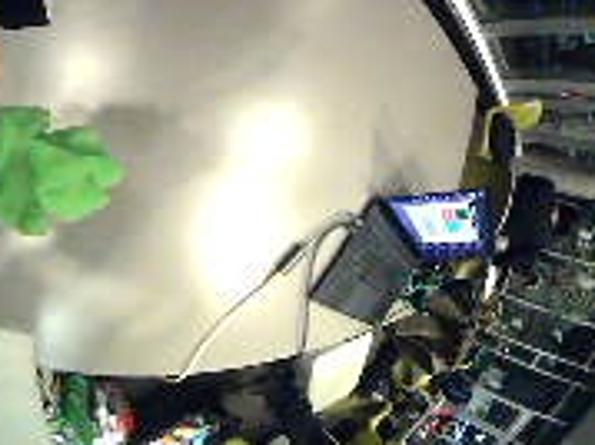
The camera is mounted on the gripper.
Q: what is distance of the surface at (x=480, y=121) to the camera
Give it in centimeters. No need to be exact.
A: about 227 centimeters
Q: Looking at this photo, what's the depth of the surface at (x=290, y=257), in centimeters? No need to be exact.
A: about 43 centimeters
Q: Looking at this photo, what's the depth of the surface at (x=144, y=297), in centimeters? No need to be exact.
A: about 32 centimeters
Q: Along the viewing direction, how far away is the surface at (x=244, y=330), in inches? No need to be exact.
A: about 17 inches
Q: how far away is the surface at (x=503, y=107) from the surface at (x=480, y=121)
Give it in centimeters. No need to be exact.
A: about 93 centimeters
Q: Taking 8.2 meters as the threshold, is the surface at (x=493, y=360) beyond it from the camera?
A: no
